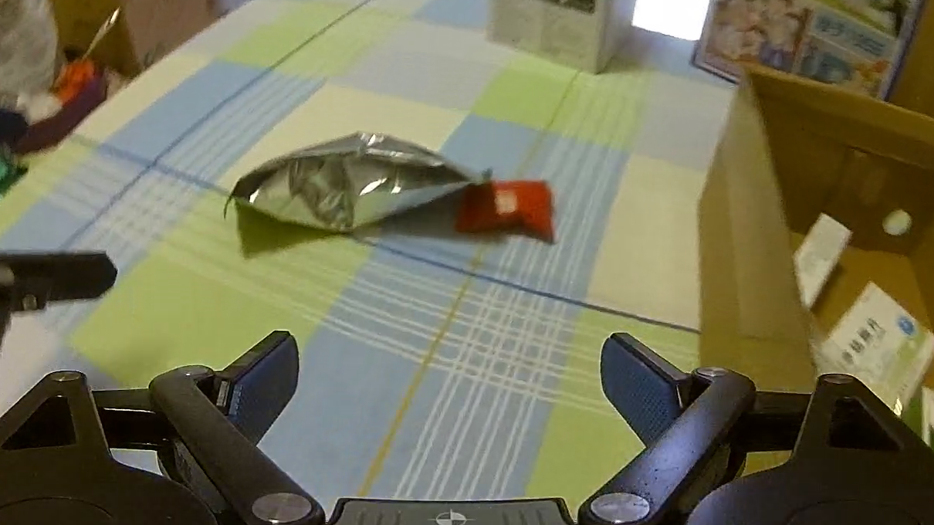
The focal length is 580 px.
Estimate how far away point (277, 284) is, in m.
0.346
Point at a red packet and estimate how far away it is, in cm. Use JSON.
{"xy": [496, 203], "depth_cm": 37.8}
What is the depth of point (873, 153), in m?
0.323
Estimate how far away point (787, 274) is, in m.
0.194
